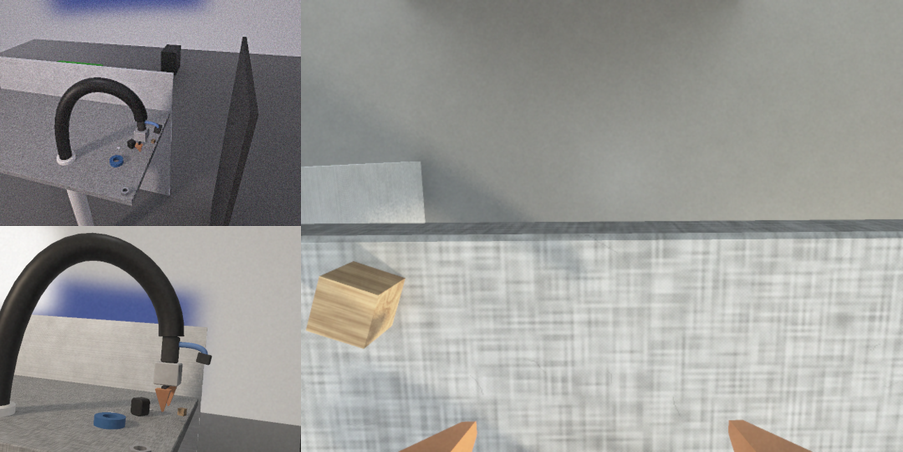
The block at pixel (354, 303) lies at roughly 0.13 m from the camera.
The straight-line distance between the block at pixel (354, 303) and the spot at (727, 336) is 0.12 m.
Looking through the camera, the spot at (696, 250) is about 0.15 m away.
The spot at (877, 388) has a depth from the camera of 0.15 m.
